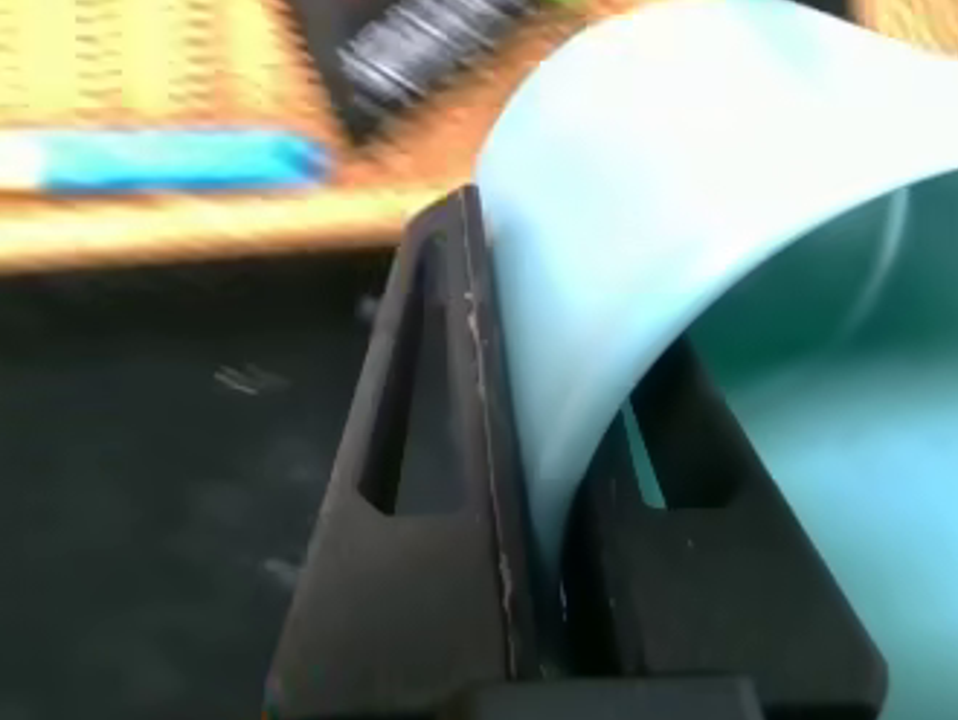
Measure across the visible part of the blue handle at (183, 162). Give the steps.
True size ≈ 7.4 cm
Opposite edges: (44, 162), (326, 162)
Size in pixels = 326 - 44 = 282 px
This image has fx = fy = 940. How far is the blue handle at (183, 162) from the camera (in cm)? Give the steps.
Distance from the camera = focal length * true size / size in pixels = 940 * 7.4 / 282 = 24.7 cm
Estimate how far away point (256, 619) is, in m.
0.27
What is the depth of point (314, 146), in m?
0.27
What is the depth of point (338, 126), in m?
0.27
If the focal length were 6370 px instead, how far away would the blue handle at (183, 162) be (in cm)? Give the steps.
Distance from the camera = focal length * true size / size in pixels = 6370 * 7.4 / 282 = 167.2 cm
